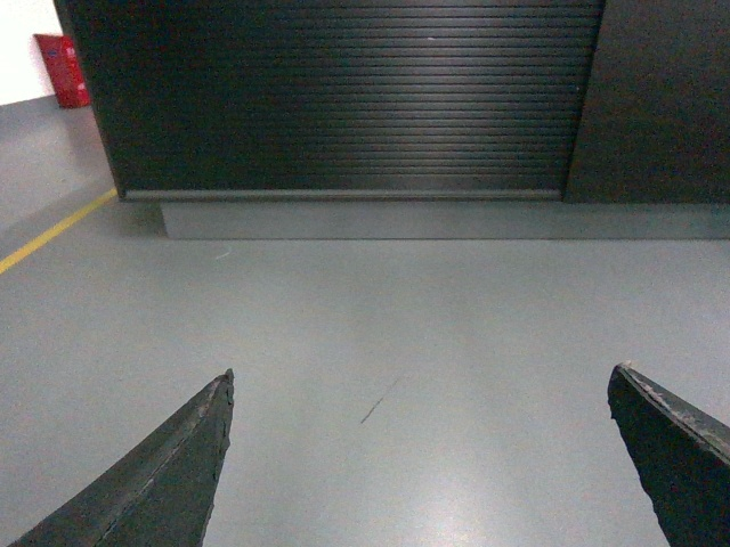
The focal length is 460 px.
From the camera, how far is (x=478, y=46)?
114.3 cm

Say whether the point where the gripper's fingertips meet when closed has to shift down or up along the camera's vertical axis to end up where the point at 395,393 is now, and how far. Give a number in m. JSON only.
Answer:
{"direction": "down", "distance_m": 0.201}

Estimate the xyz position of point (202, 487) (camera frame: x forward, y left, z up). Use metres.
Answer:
(0.085, 0.032, -0.039)

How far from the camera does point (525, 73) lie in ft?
3.822

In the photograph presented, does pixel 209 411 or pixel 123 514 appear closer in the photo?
pixel 123 514

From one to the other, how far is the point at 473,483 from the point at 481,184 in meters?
0.873

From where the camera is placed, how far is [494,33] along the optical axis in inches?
44.44

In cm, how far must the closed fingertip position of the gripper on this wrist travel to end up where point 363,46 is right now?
124.6

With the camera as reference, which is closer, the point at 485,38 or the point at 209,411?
the point at 209,411

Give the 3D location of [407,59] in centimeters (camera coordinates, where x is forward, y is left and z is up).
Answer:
(117.0, -8.5, 57.2)

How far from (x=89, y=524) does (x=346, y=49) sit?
1.278 m

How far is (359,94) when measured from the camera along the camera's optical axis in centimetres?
122.6

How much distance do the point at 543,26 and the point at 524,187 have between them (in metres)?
0.415

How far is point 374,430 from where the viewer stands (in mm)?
824

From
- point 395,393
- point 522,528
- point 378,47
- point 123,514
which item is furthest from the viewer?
point 378,47

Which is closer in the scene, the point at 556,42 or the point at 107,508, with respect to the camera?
the point at 107,508

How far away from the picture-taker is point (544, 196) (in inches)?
53.00

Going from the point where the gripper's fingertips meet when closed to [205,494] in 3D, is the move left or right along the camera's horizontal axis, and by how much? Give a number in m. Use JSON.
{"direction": "left", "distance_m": 0.041}

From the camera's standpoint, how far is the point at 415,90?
1.207 metres

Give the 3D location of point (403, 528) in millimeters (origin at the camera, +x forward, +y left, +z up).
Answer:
(662, -41, -361)

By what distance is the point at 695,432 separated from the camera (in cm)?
7.6

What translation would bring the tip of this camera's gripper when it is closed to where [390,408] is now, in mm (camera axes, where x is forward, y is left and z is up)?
(769, -21, -220)

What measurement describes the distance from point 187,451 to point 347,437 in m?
0.775

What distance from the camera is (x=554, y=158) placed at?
127.7 cm

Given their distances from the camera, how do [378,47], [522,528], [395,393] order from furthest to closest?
[378,47], [395,393], [522,528]

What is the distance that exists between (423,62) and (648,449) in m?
1.240

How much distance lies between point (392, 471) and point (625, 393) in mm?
716
